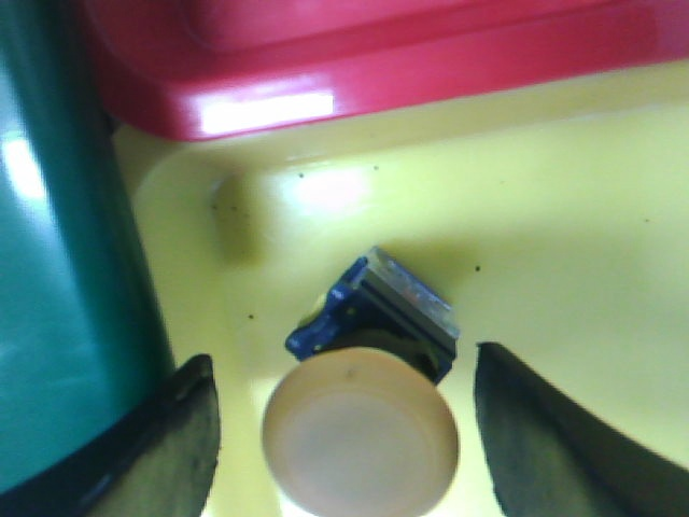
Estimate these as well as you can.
Along the gripper's pointing direction, the red tray at pixel [190, 69] lies ahead of the fingertips by 4.9 cm.
The Euclidean distance from the gripper fingertips to the yellow tray at pixel [534, 201] is 8.1 cm.
On the wrist cam picture, the red tray at pixel [190, 69] is away from where the fingers aim, vertically, by 6.5 cm up.
Relative to the gripper, the red tray at pixel [190, 69] is on the left.
